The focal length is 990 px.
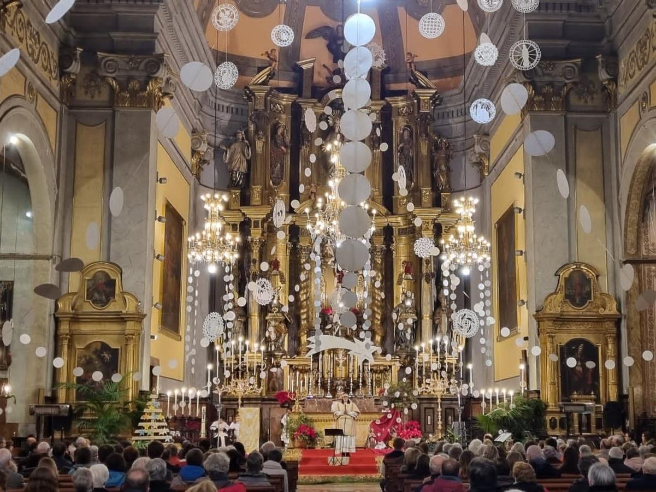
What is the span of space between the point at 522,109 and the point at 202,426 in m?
7.86

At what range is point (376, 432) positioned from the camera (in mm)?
17199

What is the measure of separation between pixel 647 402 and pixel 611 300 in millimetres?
1727

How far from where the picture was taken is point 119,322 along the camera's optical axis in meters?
15.9

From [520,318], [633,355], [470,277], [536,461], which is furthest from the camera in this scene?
[470,277]

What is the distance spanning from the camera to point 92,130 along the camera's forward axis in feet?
54.3

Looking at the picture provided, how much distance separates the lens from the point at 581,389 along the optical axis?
51.6 ft

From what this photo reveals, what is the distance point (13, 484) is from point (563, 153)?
12.0 m

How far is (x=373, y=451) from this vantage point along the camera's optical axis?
54.7 feet

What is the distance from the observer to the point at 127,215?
53.7ft

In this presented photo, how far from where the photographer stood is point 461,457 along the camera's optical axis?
25.7ft

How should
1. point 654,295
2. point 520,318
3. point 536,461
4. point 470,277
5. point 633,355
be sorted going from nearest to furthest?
1. point 536,461
2. point 654,295
3. point 633,355
4. point 520,318
5. point 470,277

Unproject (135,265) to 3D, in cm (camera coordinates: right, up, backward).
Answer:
(-311, -32, -1624)

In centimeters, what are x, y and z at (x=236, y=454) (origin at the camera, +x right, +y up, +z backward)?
(-84, -192, -915)

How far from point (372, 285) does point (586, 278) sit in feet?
19.9

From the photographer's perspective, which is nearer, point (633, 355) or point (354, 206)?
point (354, 206)

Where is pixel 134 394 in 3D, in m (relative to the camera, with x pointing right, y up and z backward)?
(-3.02, -2.33, -15.67)

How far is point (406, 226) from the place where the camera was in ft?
70.4

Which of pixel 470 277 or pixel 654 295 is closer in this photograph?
pixel 654 295

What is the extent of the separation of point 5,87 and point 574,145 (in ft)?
29.4

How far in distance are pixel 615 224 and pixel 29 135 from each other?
9.25 meters

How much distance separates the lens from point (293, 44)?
74.6ft

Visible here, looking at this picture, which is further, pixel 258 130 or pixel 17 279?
pixel 258 130
